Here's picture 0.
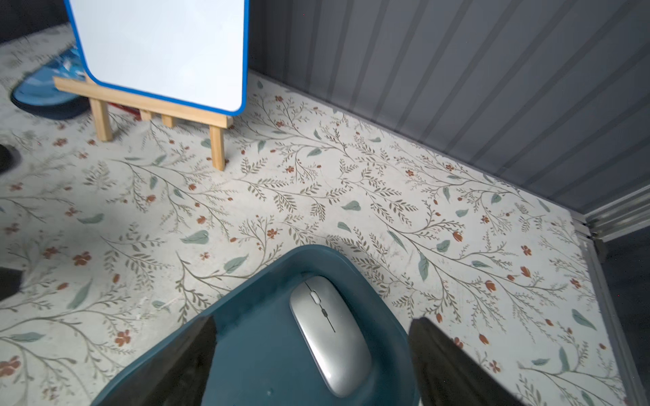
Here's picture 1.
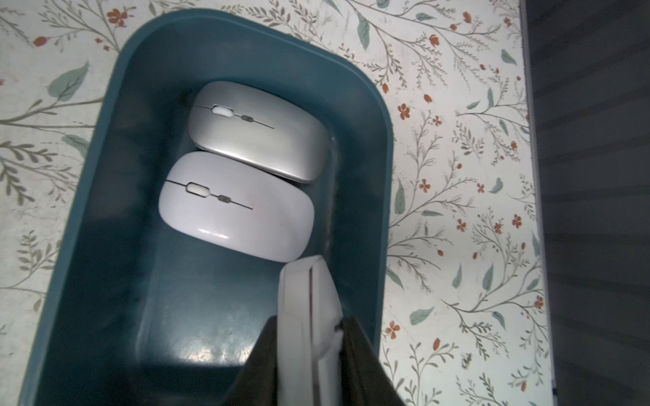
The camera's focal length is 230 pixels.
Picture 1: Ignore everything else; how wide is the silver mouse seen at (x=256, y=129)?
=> For the silver mouse seen at (x=256, y=129), the width is 55mm.
